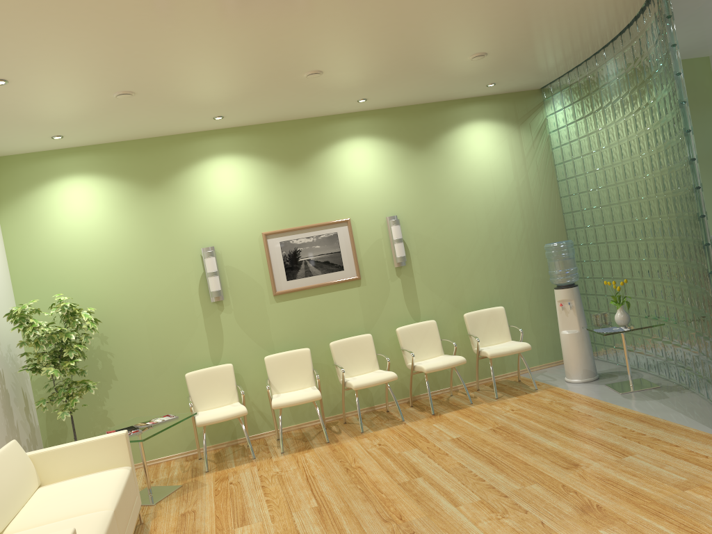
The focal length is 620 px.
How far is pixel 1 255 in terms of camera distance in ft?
19.6

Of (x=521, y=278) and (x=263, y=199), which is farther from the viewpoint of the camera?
(x=521, y=278)

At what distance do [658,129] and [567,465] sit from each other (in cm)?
295

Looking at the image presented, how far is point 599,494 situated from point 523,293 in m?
3.72

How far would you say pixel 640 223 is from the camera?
605 centimetres

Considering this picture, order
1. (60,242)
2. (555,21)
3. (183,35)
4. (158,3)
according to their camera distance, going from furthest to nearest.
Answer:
1. (60,242)
2. (555,21)
3. (183,35)
4. (158,3)

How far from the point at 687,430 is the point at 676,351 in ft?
4.08

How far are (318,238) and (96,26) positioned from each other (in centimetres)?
359

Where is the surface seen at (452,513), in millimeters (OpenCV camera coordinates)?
(631, 1602, 4009)

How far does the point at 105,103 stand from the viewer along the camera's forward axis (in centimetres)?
506

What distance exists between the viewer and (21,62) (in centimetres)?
393

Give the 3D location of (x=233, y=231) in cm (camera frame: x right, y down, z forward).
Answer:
(-131, -38, 663)

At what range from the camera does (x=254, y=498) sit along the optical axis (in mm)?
4907

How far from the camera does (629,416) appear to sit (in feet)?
17.2

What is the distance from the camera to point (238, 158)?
665 cm

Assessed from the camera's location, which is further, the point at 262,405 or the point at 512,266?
the point at 512,266

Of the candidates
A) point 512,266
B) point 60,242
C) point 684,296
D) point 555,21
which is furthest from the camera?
point 512,266

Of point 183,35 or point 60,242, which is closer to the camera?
point 183,35

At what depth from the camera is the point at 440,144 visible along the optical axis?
7203 millimetres

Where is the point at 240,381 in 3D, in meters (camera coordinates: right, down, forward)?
(-1.23, 1.23, 6.61)

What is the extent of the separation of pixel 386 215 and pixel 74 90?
352cm

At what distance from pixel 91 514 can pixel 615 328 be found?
4.76 m

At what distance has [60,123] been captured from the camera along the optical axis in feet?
17.6
